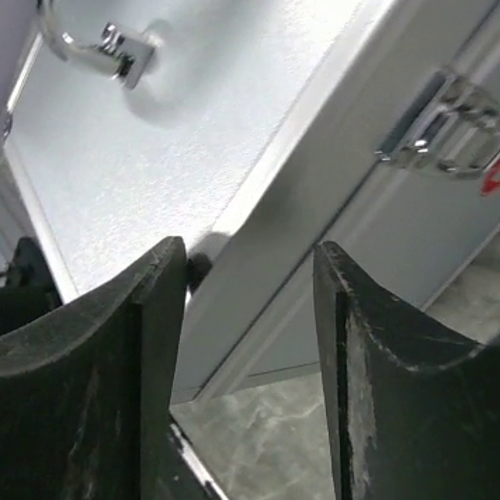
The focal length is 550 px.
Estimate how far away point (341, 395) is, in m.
0.08
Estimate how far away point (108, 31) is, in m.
0.18
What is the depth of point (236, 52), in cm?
15.2
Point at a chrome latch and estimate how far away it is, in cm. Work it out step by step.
Position in the image: (452, 135)
Endpoints: (426, 170), (485, 92)
Apparent span = √((485 - 426)² + (170 - 92)²) = 98 px
Physical span ≈ 2.6 cm
Depth = focal length × physical span / apparent span = 550 × 2.6 / 98 = 14.6 cm
